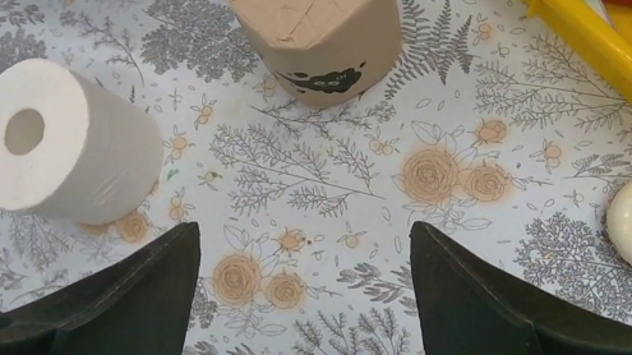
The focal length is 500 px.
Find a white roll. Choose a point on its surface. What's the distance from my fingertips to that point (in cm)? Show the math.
Where the fingertips would meet: at (303, 235), depth ≈ 14.9 cm
White roll: at (59, 142), depth ≈ 34.6 cm
Forward = object depth - fingertip depth = 34.6 - 14.9 = 19.7 cm
Right of the fingertips ≈ -17.1 cm
Down from the fingertips ≈ -3.9 cm
Straight-line distance = sqrt(forward^2 + right^2 + down^2) = sqrt(19.7^2 + (-17.1)^2 + (-3.9)^2) = 26.4 cm
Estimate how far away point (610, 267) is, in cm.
33.5
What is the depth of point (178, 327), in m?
0.125
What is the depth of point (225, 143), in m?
0.426
